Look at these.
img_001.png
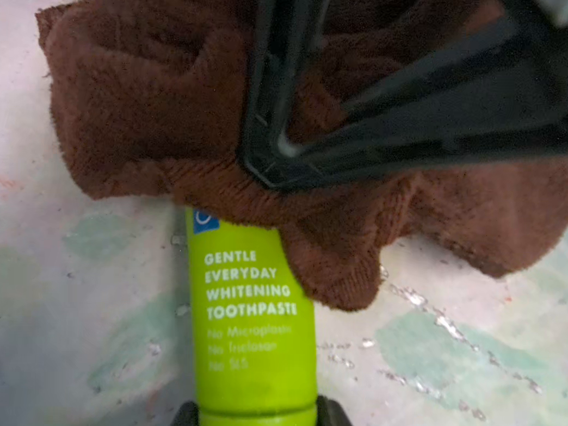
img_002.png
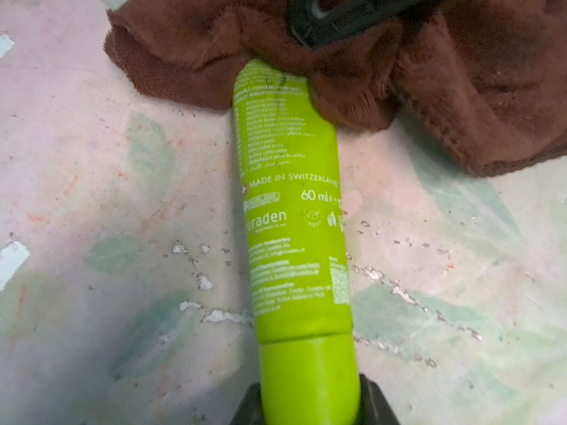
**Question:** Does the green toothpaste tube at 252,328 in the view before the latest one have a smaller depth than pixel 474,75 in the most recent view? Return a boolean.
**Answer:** true

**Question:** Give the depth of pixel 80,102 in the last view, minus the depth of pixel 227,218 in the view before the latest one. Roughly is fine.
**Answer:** 47 mm

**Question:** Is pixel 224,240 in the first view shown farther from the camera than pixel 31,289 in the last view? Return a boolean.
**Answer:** false

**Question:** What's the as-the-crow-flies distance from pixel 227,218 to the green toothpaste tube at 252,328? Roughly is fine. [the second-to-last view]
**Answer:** about 24 mm

